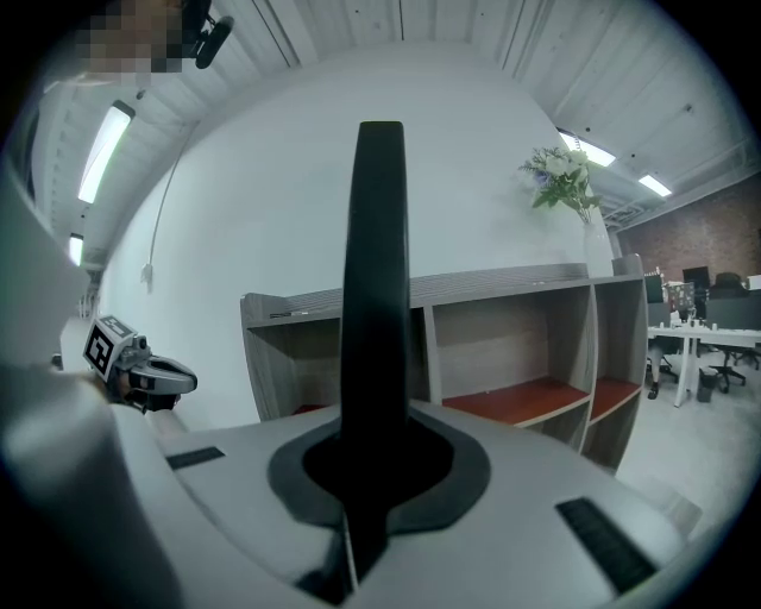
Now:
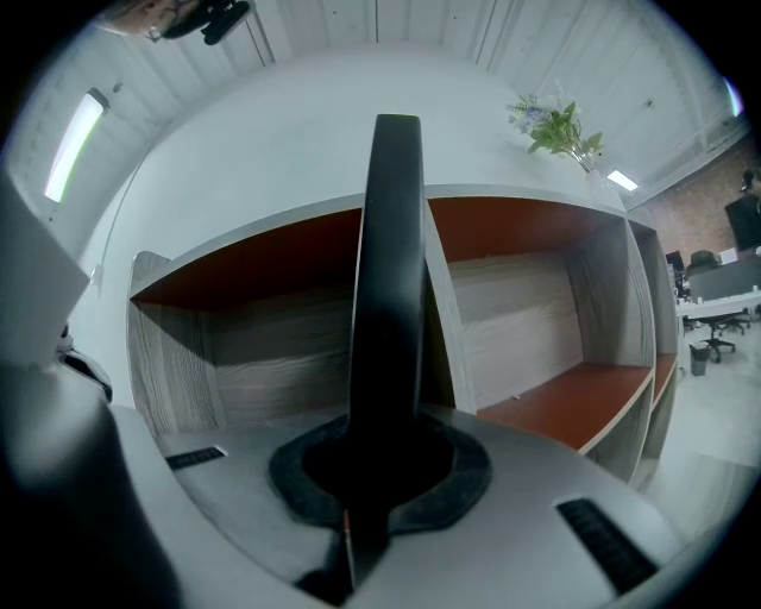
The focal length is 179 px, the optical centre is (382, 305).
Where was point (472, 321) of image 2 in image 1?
[459, 343]
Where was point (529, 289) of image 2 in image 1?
[509, 323]
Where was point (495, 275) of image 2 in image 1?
[483, 312]
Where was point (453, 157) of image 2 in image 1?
[468, 212]
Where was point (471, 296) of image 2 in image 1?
[464, 327]
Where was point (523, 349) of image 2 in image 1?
[497, 362]
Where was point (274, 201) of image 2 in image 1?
[332, 248]
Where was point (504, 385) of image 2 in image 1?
[480, 384]
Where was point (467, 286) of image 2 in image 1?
[463, 320]
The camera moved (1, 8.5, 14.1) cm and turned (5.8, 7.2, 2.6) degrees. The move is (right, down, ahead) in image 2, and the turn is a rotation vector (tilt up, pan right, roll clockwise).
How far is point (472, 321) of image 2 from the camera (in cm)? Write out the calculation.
In image 1: (459, 343)
Lens distortion: small
Corrected for the turn = (459, 343) rotated by (-5.8, -7.2, -2.6) degrees = (437, 357)
Shift in y = 357 - 321 = 36 px
Pixels from centre = 357 - 305 = 52 px
Depth = (focal length * move down - pixels from centre * move ahead) / shift = (179 * 8.5 - 52 * 14.1) / 36 = (1521.5 - 733.2) / 36 = 788.3 / 36 = 21.9 cm
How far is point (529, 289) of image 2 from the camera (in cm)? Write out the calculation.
In image 1: (509, 323)
Lens distortion: too large to triangulate
Depth by eye ≈ 22.5 cm
